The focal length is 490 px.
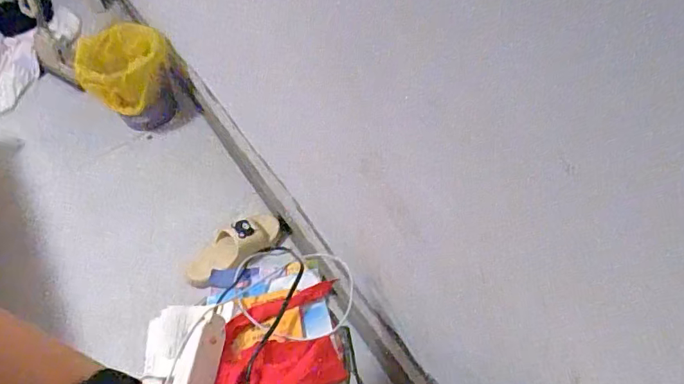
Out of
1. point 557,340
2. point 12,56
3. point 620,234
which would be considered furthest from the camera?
point 12,56

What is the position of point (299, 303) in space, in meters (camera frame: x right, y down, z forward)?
(-0.068, 0.179, 0.779)

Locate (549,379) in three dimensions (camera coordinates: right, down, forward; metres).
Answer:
(0.358, 0.323, 0.838)

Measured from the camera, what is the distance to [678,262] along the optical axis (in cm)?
72.0

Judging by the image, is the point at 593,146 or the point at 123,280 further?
the point at 123,280

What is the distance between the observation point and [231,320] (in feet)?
2.476

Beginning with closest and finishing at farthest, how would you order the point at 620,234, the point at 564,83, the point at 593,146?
the point at 564,83
the point at 593,146
the point at 620,234

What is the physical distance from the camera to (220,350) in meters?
0.726

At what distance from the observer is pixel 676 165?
653 mm

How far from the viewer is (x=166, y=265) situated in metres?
1.369

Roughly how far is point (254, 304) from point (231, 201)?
0.665m

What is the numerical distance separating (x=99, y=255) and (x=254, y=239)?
46.8 centimetres

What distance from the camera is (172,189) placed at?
1.405 meters

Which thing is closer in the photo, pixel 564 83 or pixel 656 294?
pixel 564 83

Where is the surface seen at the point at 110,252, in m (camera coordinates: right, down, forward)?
(-0.671, 0.175, 1.412)

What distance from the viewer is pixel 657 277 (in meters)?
0.735

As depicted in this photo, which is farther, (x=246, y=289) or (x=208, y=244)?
(x=208, y=244)

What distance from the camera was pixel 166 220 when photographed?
139.2 centimetres

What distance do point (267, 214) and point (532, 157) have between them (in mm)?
851

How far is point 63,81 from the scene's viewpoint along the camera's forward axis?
182.3 centimetres

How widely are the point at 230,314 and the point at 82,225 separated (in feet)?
3.219

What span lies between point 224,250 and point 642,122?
1041mm

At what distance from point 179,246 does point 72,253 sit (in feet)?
1.249
